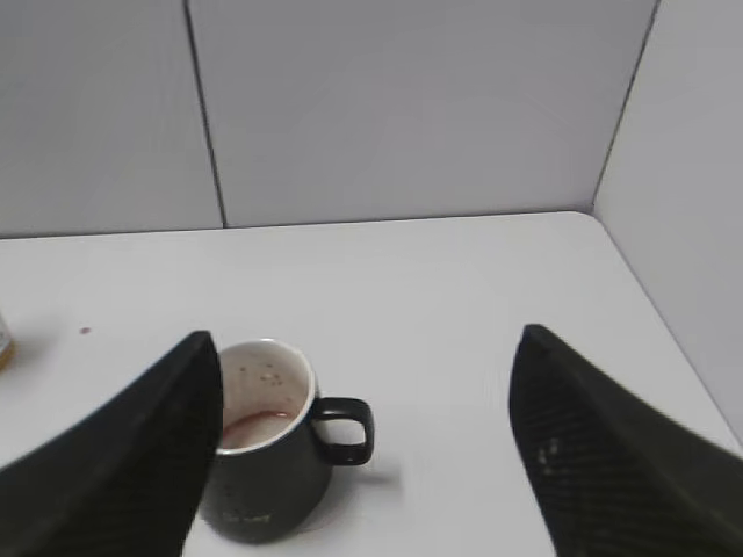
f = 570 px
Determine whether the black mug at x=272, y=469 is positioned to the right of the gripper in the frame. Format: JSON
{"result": false}
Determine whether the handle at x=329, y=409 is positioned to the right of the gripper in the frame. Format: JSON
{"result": false}
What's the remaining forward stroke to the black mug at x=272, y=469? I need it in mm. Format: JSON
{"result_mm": 132}
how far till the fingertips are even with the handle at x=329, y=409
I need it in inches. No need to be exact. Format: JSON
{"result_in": 6}
